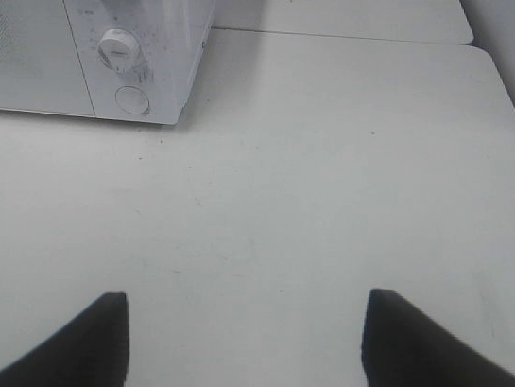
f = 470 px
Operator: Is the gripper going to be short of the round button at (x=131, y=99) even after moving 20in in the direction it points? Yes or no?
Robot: no
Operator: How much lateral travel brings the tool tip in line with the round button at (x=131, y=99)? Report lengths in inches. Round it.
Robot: left: 4in
